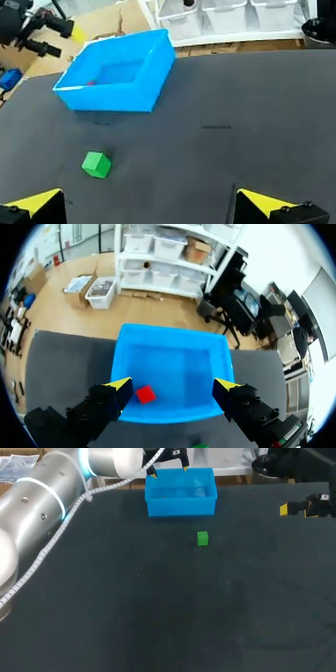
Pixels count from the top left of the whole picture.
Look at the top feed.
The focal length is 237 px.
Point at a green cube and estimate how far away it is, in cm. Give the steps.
Location: (96, 166)
Edges: (85, 158), (110, 171)
Size in the image = sqrt((110 - 85)**2 + (171 - 158)**2) = 28 px
Real size ~ 4.4 cm
Depth = focal length * real size / size in the image = 237 * 4.4 / 28 = 37.2 cm
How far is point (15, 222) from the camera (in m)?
0.06
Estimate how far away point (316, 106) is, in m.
0.29
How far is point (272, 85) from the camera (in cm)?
35.1
